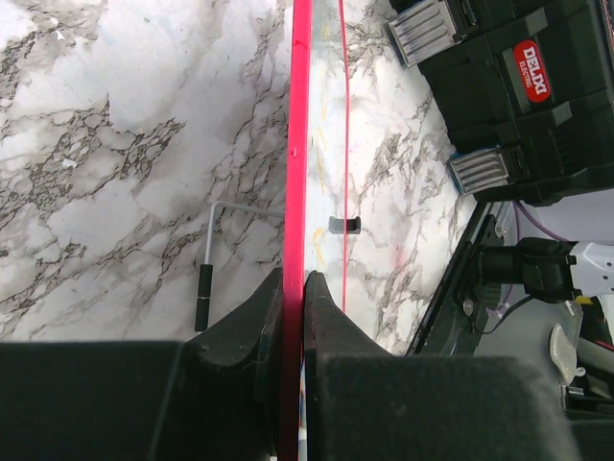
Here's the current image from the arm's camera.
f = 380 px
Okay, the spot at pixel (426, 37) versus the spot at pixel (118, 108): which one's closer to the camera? The spot at pixel (118, 108)
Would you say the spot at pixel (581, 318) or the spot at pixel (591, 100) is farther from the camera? The spot at pixel (581, 318)
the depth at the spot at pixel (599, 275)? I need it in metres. ~0.476 meters
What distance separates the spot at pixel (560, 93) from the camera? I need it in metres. ~0.464 meters
